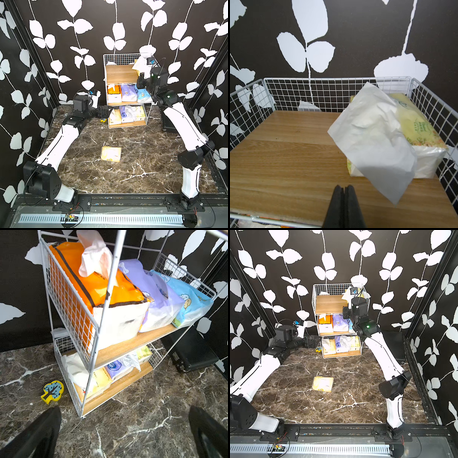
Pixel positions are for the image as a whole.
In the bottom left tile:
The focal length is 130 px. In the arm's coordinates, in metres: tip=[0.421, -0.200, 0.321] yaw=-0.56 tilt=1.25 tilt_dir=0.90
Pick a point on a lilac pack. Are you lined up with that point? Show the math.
Lilac pack: at (153, 295)
Spot straight below the gripper: (88, 452)
Gap right in the picture ≈ 0.042 m
Gap up in the picture ≈ 0.169 m
Picture right, in the arm's axes = (cos(yaw), sin(yaw)) = (cos(-0.56), sin(-0.56)) = (0.847, -0.531)
Picture up, in the arm's axes = (-sin(yaw), cos(yaw)) = (0.531, 0.847)
Move = gap right × picture right + gap up × picture up = 0.042 × (0.847, -0.531) + 0.169 × (0.531, 0.847) = (0.125, 0.121) m
Target = tip + move = (0.421, -0.200) + (0.125, 0.121) = (0.546, -0.079) m
Length of the move = √(0.125² + 0.121²) = 0.174 m
Lined up (within 0.02 m)? 0.174 ≥ 0.02, so no
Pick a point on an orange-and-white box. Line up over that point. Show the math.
Orange-and-white box: at (86, 279)
Spot straight below the gripper: (88, 452)
Gap right in the picture ≈ -0.058 m
Gap up in the picture ≈ 0.122 m
Picture right, in the arm's axes = (cos(yaw), sin(yaw)) = (cos(-0.56), sin(-0.56)) = (0.847, -0.531)
Picture up, in the arm's axes = (-sin(yaw), cos(yaw)) = (0.531, 0.847)
Move = gap right × picture right + gap up × picture up = -0.058 × (0.847, -0.531) + 0.122 × (0.531, 0.847) = (0.016, 0.134) m
Target = tip + move = (0.421, -0.200) + (0.016, 0.134) = (0.437, -0.066) m
Length of the move = √(0.016² + 0.134²) = 0.135 m
Lined up before moving (within 0.02 m)? 0.135 ≥ 0.02, so no
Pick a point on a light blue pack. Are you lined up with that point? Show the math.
Light blue pack: at (188, 303)
Spot straight below the gripper: (88, 452)
Gap right in the picture ≈ 0.135 m
Gap up in the picture ≈ 0.207 m
Picture right, in the arm's axes = (cos(yaw), sin(yaw)) = (cos(-0.56), sin(-0.56)) = (0.847, -0.531)
Picture up, in the arm's axes = (-sin(yaw), cos(yaw)) = (0.531, 0.847)
Move = gap right × picture right + gap up × picture up = 0.135 × (0.847, -0.531) + 0.207 × (0.531, 0.847) = (0.224, 0.104) m
Target = tip + move = (0.421, -0.200) + (0.224, 0.104) = (0.645, -0.096) m
Length of the move = √(0.224² + 0.104²) = 0.247 m
Lined up (within 0.02 m)? 0.247 ≥ 0.02, so no
